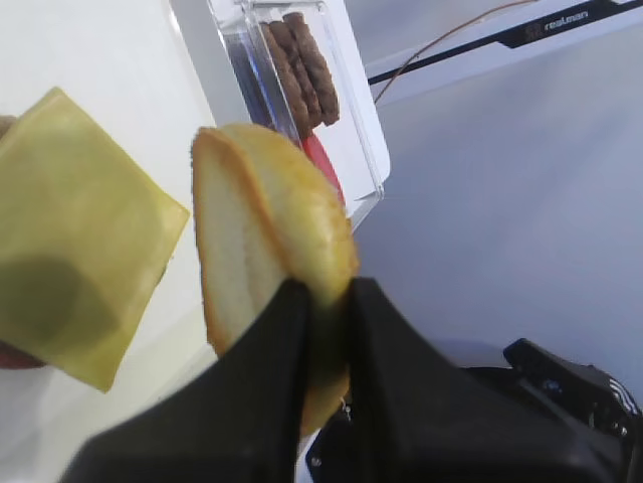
For this image, determine the depth of the point at (x=410, y=211). (Unit: centimeters) Format: JSON
Answer:
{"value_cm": 169}
Give me the range from the camera to the point at (x=299, y=23). (Unit: centimeters) Format: JSON
Answer:
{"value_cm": 37}
what's the real distance the point at (x=560, y=142) to the point at (x=398, y=182)
(Unit: centimeters) Format: JSON
Answer:
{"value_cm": 50}
Of the point at (x=398, y=182) and the point at (x=560, y=142), which has the smaller depth? Format: JSON
Answer:
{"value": "point at (x=560, y=142)"}
Taking depth into account, what's the distance between the point at (x=318, y=394) and the point at (x=553, y=257)? (Unit: centimeters) Format: JSON
Answer:
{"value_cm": 160}
